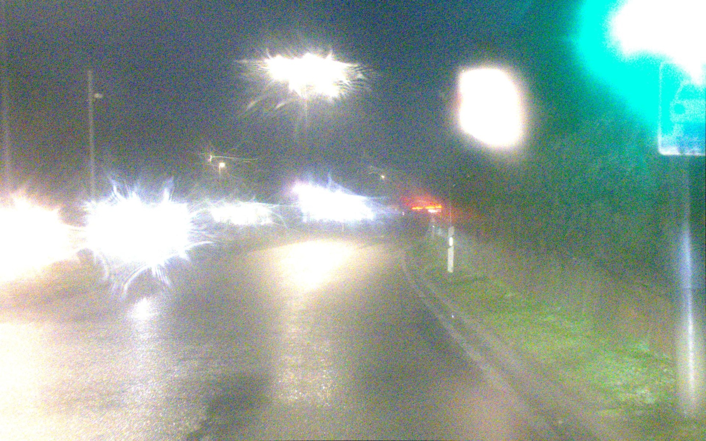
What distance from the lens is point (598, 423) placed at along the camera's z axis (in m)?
8.85

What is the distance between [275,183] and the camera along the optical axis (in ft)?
226

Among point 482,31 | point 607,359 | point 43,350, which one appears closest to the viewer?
point 607,359

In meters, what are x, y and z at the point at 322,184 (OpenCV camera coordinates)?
(-1.55, -1.72, 69.04)

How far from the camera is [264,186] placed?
69.0 m

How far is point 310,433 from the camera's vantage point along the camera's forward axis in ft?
28.6

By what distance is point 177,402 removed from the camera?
10120 millimetres

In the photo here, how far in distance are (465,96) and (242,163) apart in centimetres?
4666

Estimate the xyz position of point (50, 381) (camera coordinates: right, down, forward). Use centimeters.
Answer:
(-270, 148, 1135)

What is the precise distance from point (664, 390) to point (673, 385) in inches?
3.7

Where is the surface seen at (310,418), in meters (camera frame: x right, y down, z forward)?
(-0.29, 1.48, 9.28)

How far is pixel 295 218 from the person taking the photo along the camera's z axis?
6895 centimetres

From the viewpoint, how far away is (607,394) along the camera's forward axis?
9.62 m

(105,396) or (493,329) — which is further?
(493,329)

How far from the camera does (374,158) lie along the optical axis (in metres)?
68.9

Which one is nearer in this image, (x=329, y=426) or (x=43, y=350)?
(x=329, y=426)

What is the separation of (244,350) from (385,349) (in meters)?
1.76

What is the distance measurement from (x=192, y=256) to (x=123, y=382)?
25.8 meters

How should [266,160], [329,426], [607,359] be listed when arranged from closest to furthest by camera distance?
[329,426], [607,359], [266,160]

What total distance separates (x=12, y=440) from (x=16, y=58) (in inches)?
695

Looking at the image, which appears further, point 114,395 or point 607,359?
point 607,359

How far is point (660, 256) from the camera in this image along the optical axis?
802 cm

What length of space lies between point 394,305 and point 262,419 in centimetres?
1128
